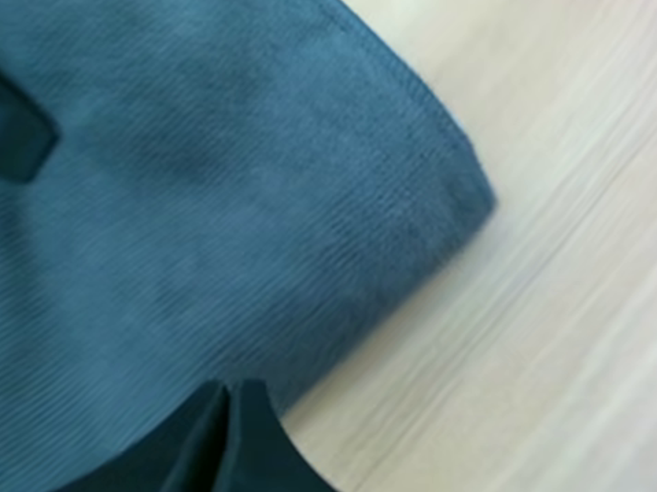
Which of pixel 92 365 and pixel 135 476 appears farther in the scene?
pixel 92 365

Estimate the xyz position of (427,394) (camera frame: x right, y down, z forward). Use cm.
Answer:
(2.7, 4.1, 14.6)

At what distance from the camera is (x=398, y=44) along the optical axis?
17.8 centimetres

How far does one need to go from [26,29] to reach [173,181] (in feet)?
0.178

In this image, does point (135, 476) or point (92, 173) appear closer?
point (135, 476)

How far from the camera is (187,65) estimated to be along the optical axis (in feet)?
0.455

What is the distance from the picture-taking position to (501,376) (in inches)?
5.74

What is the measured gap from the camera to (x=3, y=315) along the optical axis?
13.1cm

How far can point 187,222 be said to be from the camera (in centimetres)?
13.8

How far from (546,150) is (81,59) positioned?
13.4 centimetres

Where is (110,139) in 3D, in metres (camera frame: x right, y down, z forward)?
(-0.058, -0.028, 0.137)

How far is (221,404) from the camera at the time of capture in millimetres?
100

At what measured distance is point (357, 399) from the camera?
0.485 ft

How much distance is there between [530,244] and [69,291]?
0.418 feet

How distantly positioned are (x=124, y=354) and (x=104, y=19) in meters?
0.087

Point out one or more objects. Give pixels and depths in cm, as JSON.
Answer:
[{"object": "towel", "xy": [163, 170], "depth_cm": 13.9}]

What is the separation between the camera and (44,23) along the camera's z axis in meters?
0.134

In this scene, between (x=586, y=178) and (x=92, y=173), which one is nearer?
(x=92, y=173)
